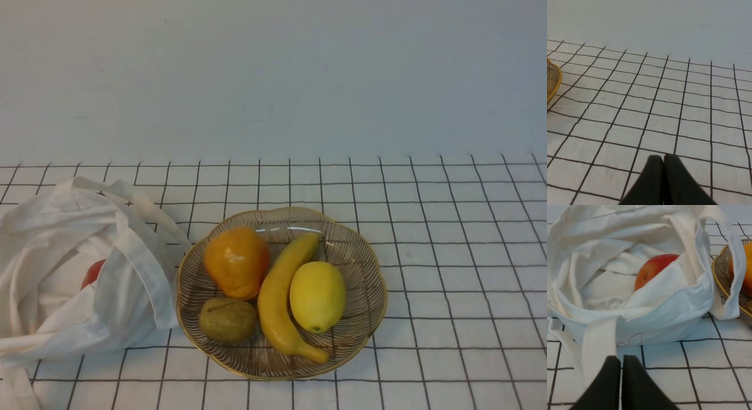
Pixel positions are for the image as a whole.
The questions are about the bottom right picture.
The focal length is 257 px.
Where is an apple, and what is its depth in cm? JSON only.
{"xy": [651, 270], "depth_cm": 29.7}
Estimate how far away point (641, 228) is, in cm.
33.6
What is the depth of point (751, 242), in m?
0.341
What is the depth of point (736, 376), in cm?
27.0
